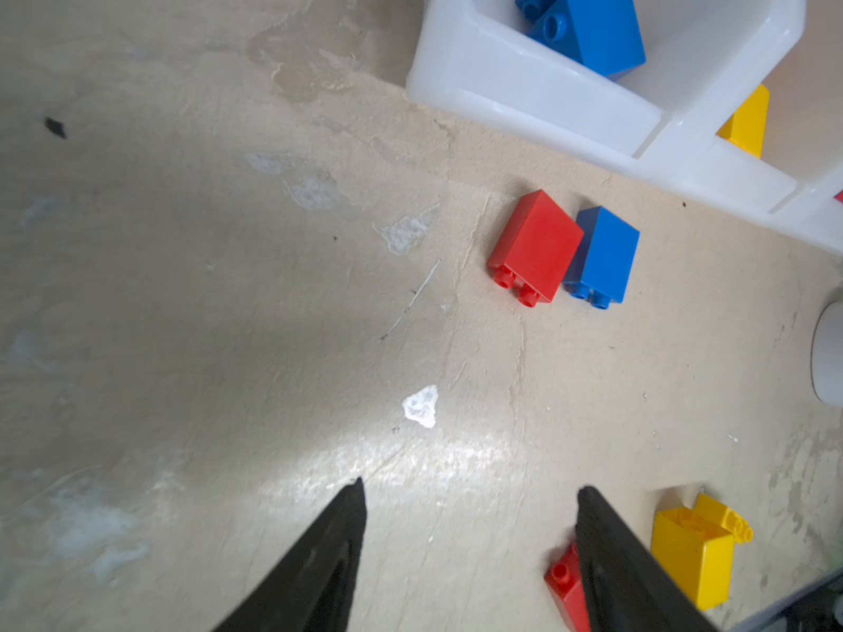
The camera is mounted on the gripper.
Using only one horizontal arrow key, which one, left or right, walks a crosshair from the small blue brick at (596,277) onto the yellow brick at (744,130)?
Answer: Right.
Suppose the yellow brick at (744,130) is dragged straight away from the small blue brick at (596,277). Which way does it move in the camera's view, left or right?
Answer: Right.
